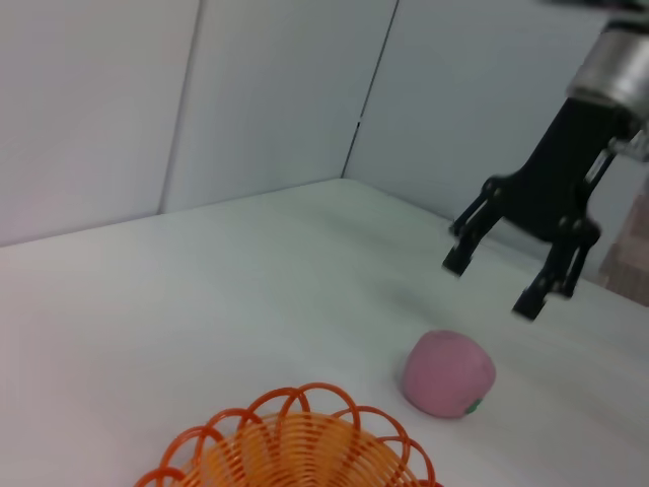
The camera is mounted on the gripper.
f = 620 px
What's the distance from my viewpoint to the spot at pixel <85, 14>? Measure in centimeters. 42.3 cm
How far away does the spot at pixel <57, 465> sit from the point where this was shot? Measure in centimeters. 29.7 cm
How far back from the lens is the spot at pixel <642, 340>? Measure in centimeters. 64.2 cm
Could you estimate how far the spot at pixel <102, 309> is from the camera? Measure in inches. 16.6 in
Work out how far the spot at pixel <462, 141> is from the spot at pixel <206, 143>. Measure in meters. 0.370 m
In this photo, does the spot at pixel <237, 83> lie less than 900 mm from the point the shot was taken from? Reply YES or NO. YES
